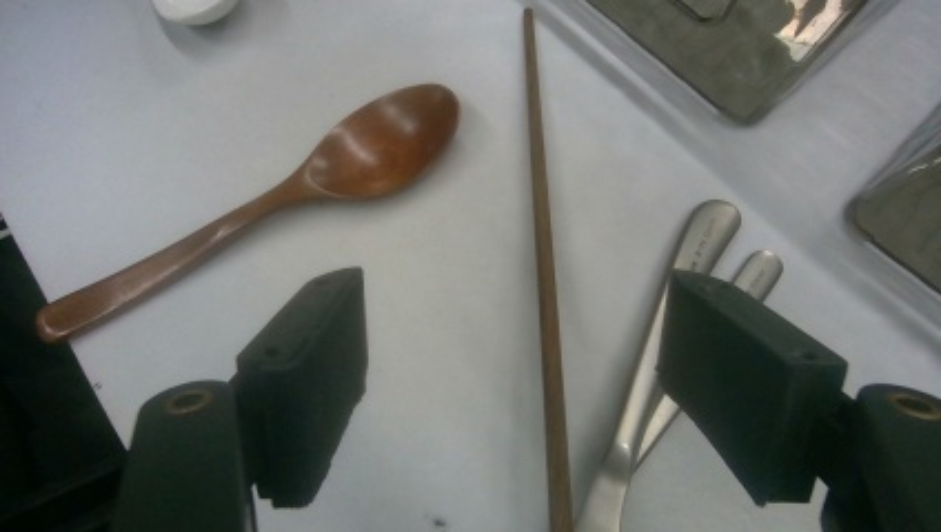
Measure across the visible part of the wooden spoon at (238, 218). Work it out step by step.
True size ≈ 17.9 cm
Edges: (37, 320), (457, 109)
Apparent size = sqrt((457 - 37)^2 + (320 - 109)^2) = 470 px
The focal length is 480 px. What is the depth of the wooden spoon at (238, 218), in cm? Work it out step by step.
Distance = focal length * true size / apparent size = 480 * 17.9 / 470 = 18.3 cm
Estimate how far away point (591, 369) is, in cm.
17.7
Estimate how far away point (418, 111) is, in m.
0.188
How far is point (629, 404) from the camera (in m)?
0.166
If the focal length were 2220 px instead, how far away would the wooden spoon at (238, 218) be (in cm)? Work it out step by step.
Distance = focal length * true size / apparent size = 2220 * 17.9 / 470 = 84.5 cm
